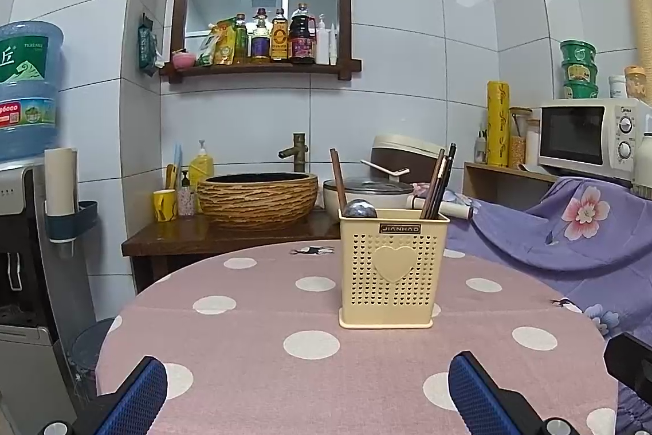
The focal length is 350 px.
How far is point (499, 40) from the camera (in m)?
1.25
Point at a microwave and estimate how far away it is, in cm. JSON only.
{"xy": [590, 137], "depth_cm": 79.3}
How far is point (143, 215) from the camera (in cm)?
109.2
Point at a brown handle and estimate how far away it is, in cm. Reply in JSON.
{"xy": [338, 180], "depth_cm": 48.4}
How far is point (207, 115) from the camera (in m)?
1.26
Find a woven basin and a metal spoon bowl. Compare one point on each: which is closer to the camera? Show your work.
Woven basin: at (258, 200), depth ≈ 95.4 cm
Metal spoon bowl: at (360, 208), depth ≈ 45.9 cm
Depths: 45.9 < 95.4
Closer: metal spoon bowl
